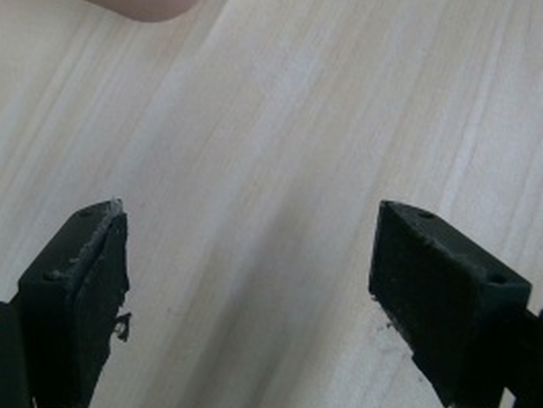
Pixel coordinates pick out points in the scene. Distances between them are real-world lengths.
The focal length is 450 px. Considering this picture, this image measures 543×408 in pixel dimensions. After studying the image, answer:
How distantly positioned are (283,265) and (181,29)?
0.308 ft

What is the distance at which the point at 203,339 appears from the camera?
0.138 m

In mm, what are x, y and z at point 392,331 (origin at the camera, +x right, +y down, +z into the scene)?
(37, 40, 145)

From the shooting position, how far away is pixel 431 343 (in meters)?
0.085

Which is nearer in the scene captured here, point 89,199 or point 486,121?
point 89,199

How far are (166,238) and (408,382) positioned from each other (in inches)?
3.44

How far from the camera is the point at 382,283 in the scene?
101 mm

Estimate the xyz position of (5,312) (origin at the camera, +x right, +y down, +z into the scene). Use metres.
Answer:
(-0.041, 0.017, 0.063)

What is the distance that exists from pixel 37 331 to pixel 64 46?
126 millimetres

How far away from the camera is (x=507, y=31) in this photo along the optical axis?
176 mm

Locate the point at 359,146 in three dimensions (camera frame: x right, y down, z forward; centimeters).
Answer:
(3.0, -2.0, 15.8)

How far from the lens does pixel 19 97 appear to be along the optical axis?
0.489 ft

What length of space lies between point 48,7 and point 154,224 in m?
0.095

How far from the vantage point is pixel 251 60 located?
162mm

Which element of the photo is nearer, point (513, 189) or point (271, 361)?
point (271, 361)

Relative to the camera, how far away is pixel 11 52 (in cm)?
15.3

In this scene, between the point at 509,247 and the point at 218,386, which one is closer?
the point at 218,386

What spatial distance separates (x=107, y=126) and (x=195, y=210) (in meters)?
0.044

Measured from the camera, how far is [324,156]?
156mm

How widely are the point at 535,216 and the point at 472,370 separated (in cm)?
10.1

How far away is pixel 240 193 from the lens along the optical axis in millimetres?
150
